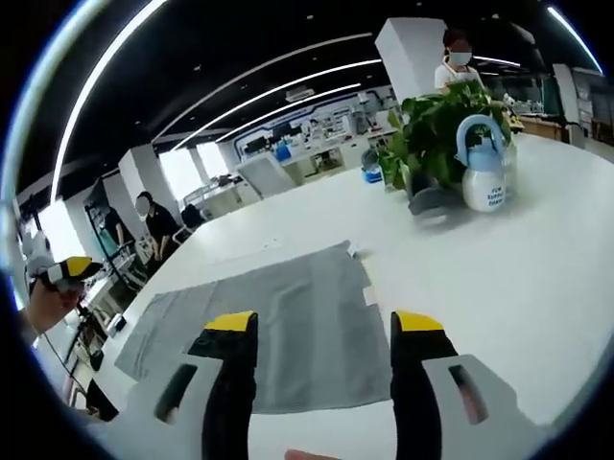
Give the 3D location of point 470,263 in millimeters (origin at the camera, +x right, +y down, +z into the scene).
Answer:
(248, 63, 257)

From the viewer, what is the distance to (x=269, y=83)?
3968mm

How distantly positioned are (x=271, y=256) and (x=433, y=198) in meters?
0.405

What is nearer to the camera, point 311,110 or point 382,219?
point 382,219

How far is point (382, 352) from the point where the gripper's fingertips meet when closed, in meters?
0.142

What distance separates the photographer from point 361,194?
0.687m

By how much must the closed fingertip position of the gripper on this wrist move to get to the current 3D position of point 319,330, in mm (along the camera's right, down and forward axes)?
(-8, 98, 139)

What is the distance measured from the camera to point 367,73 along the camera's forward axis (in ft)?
15.948

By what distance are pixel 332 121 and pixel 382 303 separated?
6.280m

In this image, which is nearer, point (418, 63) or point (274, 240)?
point (274, 240)

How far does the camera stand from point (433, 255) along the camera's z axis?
12.32 inches

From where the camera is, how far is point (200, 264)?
0.631m

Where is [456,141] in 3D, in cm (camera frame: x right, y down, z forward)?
(28.7, -17.3, 32.4)

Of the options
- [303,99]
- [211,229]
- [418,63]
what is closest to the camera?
[211,229]

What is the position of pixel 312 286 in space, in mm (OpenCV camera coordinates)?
(-10, 113, 363)

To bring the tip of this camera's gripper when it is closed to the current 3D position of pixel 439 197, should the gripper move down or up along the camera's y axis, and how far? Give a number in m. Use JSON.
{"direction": "up", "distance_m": 0.108}

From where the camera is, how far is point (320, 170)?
4.956 metres

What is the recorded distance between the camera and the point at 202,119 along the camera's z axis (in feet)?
13.891

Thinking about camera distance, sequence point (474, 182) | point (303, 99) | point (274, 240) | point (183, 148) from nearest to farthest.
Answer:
point (474, 182), point (274, 240), point (183, 148), point (303, 99)

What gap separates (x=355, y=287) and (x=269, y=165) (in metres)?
1.045

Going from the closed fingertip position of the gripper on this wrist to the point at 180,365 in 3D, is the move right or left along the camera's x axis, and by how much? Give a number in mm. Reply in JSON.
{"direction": "left", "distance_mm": 64}

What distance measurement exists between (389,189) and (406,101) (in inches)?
11.77

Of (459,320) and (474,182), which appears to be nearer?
(459,320)

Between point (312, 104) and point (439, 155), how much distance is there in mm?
6375

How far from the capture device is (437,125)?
32.8 centimetres

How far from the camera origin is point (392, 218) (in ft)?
1.543

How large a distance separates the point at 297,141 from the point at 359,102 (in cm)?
382.6
